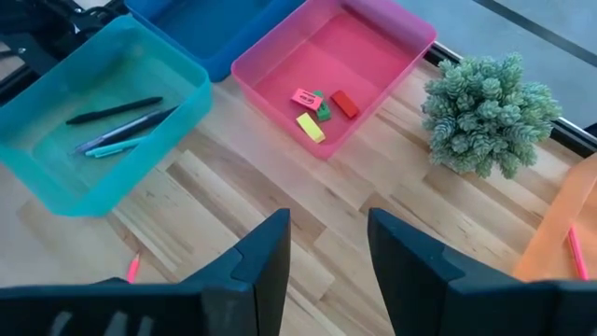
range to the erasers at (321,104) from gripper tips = 37 cm
